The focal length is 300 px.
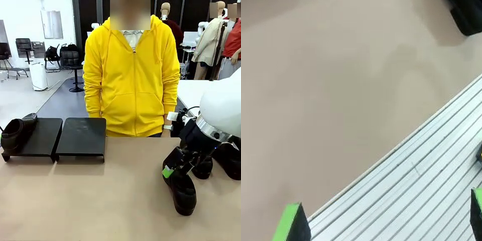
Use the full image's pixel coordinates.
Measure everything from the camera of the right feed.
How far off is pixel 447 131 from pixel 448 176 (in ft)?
0.385

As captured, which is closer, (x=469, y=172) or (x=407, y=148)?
(x=407, y=148)

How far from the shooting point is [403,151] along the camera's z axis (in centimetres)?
68.9

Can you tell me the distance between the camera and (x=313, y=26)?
1.539 feet

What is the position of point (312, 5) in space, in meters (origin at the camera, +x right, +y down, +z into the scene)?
(-0.084, -0.191, 0.474)

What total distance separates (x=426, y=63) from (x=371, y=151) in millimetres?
219

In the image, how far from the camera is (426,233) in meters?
0.683

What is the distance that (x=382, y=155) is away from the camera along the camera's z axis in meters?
0.496

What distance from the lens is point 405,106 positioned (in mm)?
537

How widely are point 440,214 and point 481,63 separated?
38.4 centimetres

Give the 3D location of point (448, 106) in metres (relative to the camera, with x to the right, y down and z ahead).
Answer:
(0.231, -0.037, 0.781)

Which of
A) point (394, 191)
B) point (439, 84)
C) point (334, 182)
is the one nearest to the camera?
point (334, 182)

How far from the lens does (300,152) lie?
0.428m

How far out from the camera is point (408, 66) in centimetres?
55.6

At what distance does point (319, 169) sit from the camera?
17.27 inches

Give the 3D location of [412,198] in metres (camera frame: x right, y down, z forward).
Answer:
(0.117, 0.181, 0.679)

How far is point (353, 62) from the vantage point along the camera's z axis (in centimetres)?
49.6

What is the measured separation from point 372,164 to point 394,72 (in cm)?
17.0

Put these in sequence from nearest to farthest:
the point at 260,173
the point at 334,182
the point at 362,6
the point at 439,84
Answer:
the point at 260,173 → the point at 334,182 → the point at 362,6 → the point at 439,84

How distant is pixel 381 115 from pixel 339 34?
0.154 m

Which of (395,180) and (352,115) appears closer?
(352,115)

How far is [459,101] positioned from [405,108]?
13.16 inches

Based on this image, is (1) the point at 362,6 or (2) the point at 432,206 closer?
(1) the point at 362,6
